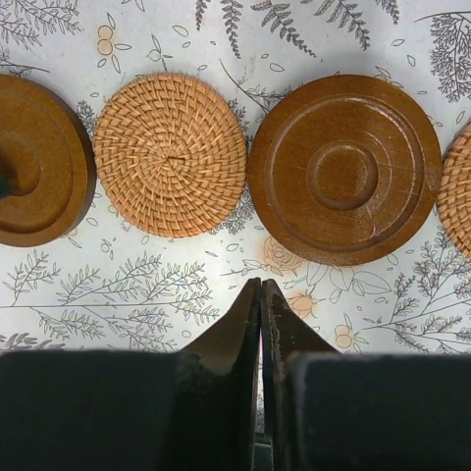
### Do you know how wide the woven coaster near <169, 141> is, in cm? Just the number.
9.5

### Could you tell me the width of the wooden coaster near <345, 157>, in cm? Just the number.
10.7

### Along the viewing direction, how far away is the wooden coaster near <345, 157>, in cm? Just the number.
22.0

